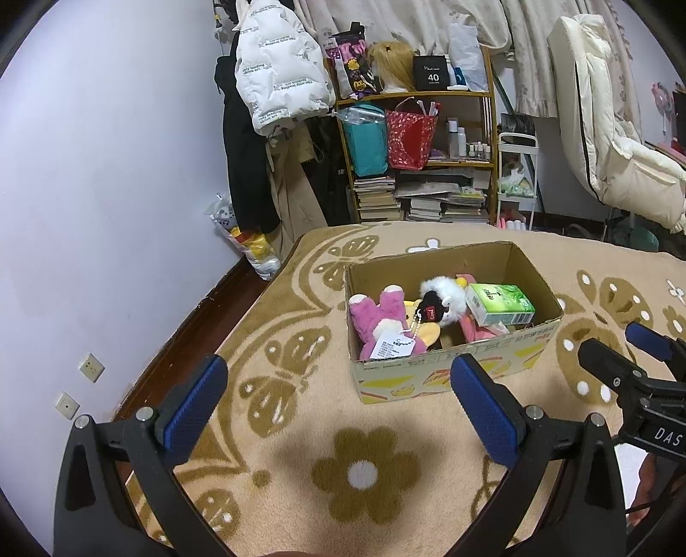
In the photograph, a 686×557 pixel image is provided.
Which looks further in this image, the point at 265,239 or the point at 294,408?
the point at 265,239

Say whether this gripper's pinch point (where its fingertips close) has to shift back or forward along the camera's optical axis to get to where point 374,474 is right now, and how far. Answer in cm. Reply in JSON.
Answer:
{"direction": "forward", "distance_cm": 9.9}

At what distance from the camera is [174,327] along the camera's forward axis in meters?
1.019

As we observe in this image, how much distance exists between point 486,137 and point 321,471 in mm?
1414

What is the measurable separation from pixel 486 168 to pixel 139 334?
5.496 feet

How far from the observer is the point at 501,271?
34.6 cm

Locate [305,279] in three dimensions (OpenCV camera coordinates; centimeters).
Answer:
(-6.9, -0.1, 54.7)

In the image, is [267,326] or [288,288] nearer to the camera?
[267,326]

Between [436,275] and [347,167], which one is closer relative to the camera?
[436,275]

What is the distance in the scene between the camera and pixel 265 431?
11.71 inches

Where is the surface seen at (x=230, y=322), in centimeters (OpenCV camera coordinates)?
(-52.4, 20.3, 119.0)

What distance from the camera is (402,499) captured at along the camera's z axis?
0.653ft

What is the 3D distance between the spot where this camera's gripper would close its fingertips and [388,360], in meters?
0.112

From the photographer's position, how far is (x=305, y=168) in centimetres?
113.8

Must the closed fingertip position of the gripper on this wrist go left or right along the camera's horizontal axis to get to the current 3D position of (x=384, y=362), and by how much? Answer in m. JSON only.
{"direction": "right", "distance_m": 0.041}

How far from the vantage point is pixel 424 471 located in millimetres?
220

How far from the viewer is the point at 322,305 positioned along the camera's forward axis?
478 millimetres

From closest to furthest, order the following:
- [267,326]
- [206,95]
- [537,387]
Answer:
[537,387], [267,326], [206,95]

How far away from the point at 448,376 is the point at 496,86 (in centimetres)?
140.3

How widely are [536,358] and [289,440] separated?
0.329m

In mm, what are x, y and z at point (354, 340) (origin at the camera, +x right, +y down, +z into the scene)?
(16, 63, 273)

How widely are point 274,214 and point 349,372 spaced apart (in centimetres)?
96.4

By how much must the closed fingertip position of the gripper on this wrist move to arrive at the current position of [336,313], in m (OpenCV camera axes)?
(-0.004, 0.020, 0.306)

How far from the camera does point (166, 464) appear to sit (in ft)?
0.152

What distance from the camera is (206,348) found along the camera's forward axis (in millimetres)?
1078

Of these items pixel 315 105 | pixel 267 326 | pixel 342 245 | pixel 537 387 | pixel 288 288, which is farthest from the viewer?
pixel 315 105

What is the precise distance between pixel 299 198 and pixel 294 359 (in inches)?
36.79
